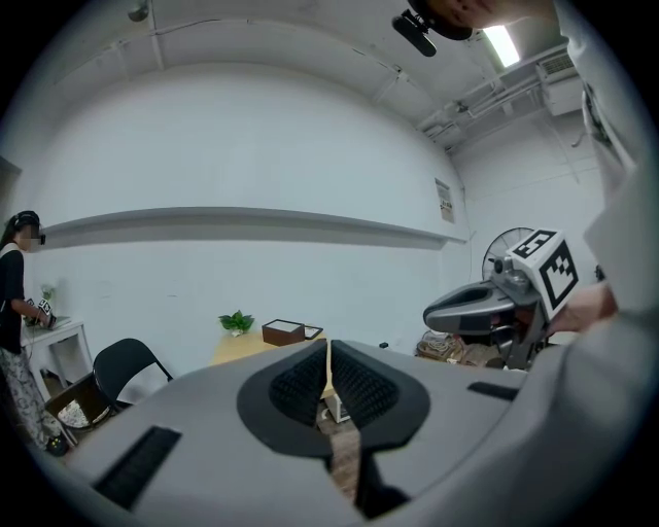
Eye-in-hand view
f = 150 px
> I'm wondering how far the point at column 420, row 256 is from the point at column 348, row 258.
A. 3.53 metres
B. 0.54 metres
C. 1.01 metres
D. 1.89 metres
C
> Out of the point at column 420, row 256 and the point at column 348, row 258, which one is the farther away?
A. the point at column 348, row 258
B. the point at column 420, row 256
B
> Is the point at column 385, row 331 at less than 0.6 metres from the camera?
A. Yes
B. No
B
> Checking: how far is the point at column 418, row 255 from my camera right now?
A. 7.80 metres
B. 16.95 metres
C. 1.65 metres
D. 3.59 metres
C
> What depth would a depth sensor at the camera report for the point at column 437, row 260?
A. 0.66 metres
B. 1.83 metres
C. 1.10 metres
B
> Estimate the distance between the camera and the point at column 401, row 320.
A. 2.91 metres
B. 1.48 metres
B
